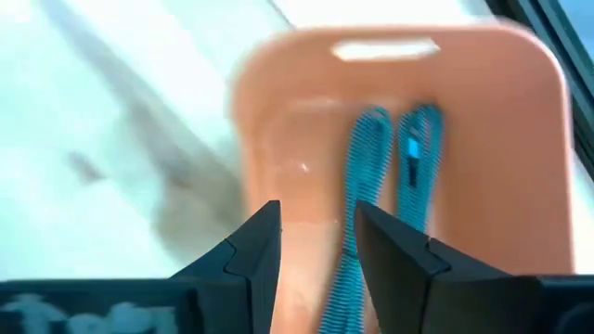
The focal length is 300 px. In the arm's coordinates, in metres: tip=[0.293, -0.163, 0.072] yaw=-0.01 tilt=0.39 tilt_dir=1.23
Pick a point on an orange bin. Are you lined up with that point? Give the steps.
Orange bin: pixel (489, 78)
Going straight down, the gripper lands at: (295, 196)
Offset right in the picture ≈ 0.099 m
Offset up in the picture ≈ 0.066 m
Picture right, in the arm's axes = (cos(yaw), sin(yaw)) = (cos(-0.01), sin(-0.01)) = (1.000, -0.010)
Picture up, in the arm's axes = (-sin(yaw), cos(yaw)) = (0.010, 1.000)
Move = offset right * picture right + offset up * picture up = 0.099 * (1.000, -0.010) + 0.066 * (0.010, 1.000) = (0.100, 0.065) m
New position = tip + move = (0.293, -0.163) + (0.100, 0.065) = (0.393, -0.098) m
Length of the move = sqrt(0.100^2 + 0.065^2) = 0.119 m
Lined up (within 0.02 m)? 0.119 >= 0.02, so no
